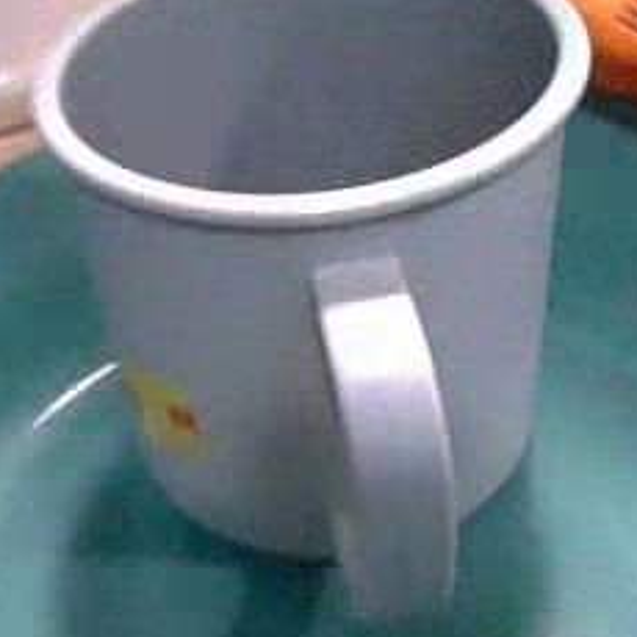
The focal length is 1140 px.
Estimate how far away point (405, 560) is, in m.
0.138
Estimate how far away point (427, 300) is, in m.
0.152
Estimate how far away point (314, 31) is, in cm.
19.8
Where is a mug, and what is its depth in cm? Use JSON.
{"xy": [306, 131], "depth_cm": 20.5}
